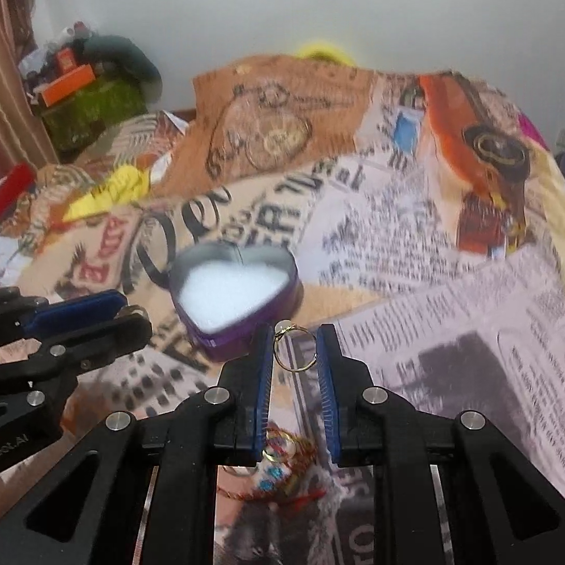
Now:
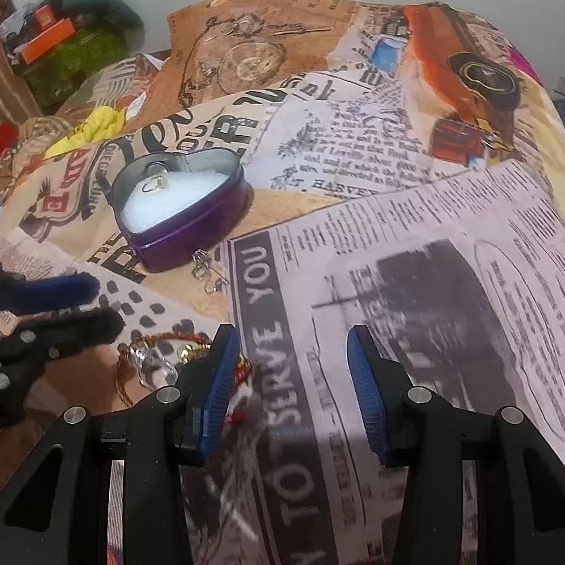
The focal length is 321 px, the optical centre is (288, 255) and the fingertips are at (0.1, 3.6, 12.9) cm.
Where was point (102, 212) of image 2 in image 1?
[147, 290]
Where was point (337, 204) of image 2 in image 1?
[382, 301]
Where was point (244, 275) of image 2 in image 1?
[305, 369]
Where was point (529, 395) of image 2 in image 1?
[541, 455]
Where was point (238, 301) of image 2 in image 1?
[301, 392]
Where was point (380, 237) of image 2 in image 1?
[419, 332]
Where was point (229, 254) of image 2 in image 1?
[287, 348]
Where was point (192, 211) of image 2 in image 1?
[256, 312]
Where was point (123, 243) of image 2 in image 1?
[181, 329]
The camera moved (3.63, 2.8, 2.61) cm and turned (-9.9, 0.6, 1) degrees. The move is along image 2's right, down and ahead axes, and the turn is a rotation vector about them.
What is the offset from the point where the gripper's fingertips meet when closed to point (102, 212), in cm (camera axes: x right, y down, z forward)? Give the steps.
Same point in image 1: (147, 290)
Lens distortion: too large to triangulate
Estimated depth: about 26.9 cm
Right of the camera: about -17.9 cm
Down from the camera: about -4.1 cm
From the fingertips = (right, down, depth) - fingertips = (-17.9, -4.1, 26.9) - (0.1, 3.6, 12.9) = (-18.0, -7.7, 14.0) cm
Would closing now pinch that exact spot? no
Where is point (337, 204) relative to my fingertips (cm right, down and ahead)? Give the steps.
Same point in image 1: (382, 301)
Lens distortion: small
Corrected for the turn = (382, 301) rotated by (9.9, -0.6, -1) degrees = (378, 244)
Disparity in x = 378 - 337 = 41 px
Pixels from centre = 378 - 288 = 90 px
Depth = (focal length * move right - pixels from centre * move ahead) / disparity = (321 * 3.63 - 90 * 2.61) / 41 = (1165.23 - 234.9) / 41 = 930.33 / 41 = 22.7 cm
Right of the camera = (x - centre x) * depth / focal length = (337 - 288) * 22.7 / 321 = 3.5 cm
Down from the camera = (y - centre y) * depth / focal length = (204 - 255) * 22.7 / 321 = -3.6 cm
From the fingertips = (right, down, depth) - fingertips = (3.5, -3.6, 22.7) - (0.1, 3.6, 12.9) = (3.4, -7.2, 9.8) cm
Would closing now pinch that exact spot? no
